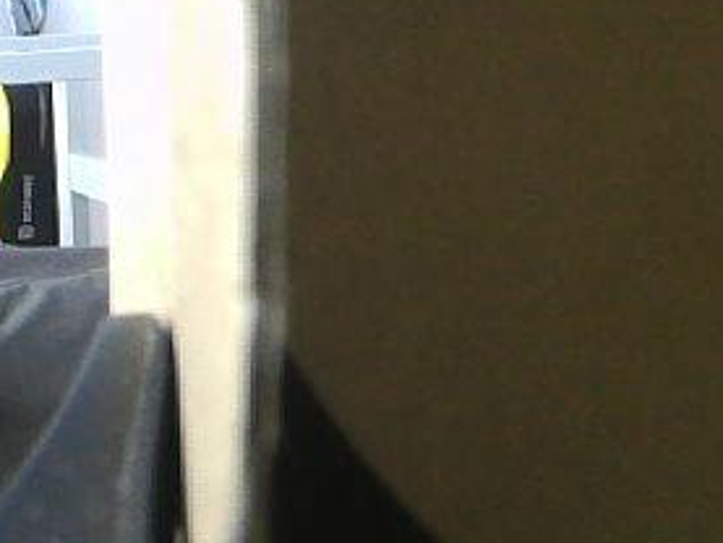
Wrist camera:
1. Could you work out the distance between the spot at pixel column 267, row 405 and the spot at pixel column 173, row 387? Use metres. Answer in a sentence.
The spot at pixel column 267, row 405 and the spot at pixel column 173, row 387 sit about 0.022 metres from each other.
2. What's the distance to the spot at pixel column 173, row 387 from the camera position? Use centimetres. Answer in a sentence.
The spot at pixel column 173, row 387 is at a depth of 10.3 centimetres.
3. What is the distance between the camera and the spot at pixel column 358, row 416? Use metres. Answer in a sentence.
The spot at pixel column 358, row 416 has a depth from the camera of 0.084 metres.
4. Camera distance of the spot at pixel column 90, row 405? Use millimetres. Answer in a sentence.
From where the picture was taken, the spot at pixel column 90, row 405 is about 98 millimetres away.
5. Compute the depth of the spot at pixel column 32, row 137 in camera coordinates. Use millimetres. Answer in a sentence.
The spot at pixel column 32, row 137 has a depth from the camera of 3474 millimetres.
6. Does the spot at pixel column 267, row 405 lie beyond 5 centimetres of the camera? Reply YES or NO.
YES
